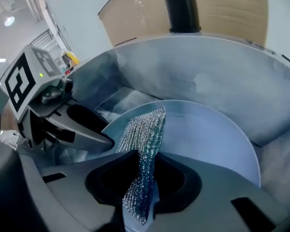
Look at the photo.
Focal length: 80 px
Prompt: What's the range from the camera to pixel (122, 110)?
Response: 212 millimetres from the camera.

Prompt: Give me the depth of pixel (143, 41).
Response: About 101 millimetres from the camera.

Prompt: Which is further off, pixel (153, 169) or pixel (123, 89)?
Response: That's pixel (123, 89).

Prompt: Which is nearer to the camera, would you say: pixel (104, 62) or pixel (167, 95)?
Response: I'd say pixel (167, 95).

